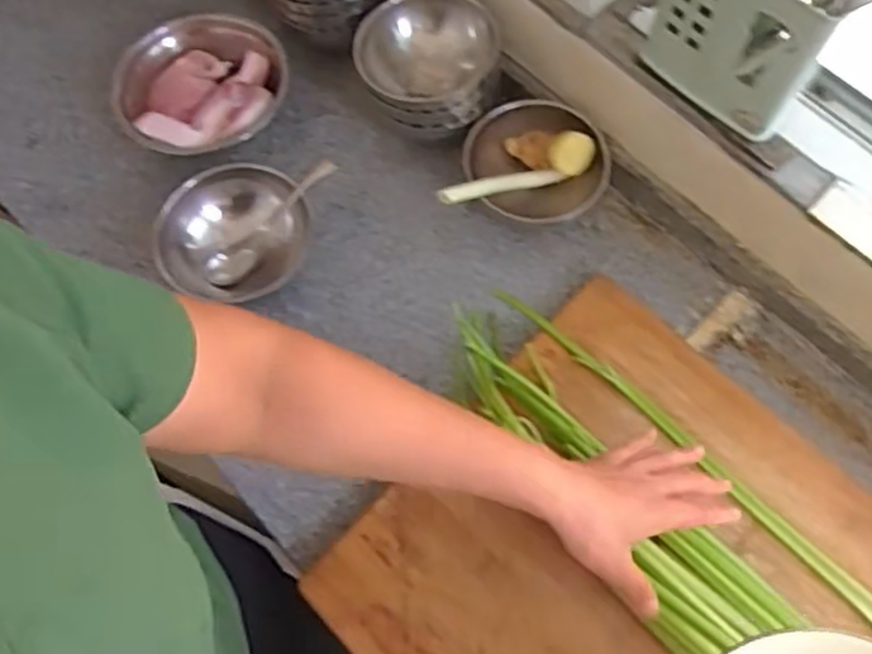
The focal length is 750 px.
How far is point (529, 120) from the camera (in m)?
0.722
